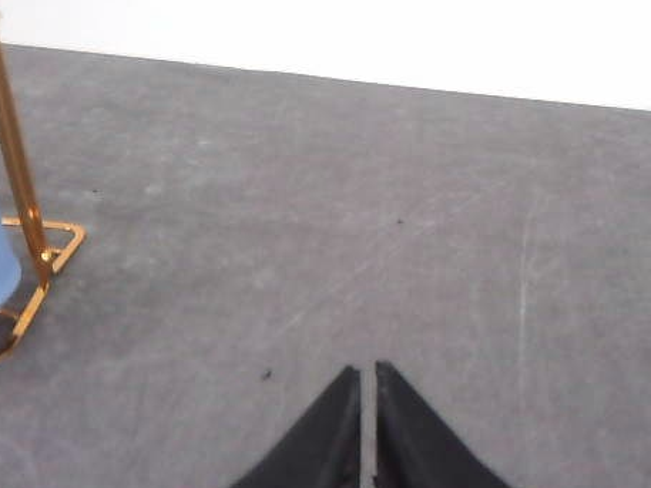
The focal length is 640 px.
[request] Judging by depth only, is the spot at column 430, row 450 nearer to the viewer than the spot at column 204, row 447?
[A] Yes
[B] No
[reply] A
[request] Answer this for the image: the spot at column 12, row 211 closer to the camera than the spot at column 154, row 443?
[A] Yes
[B] No
[reply] B
[request] Could you estimate how far the spot at column 331, row 151 is from the camera?
[A] 106.6 centimetres
[B] 56.8 centimetres
[reply] B
[request] depth of the spot at column 274, row 455
[A] 8.9 centimetres
[B] 16.7 centimetres
[reply] A
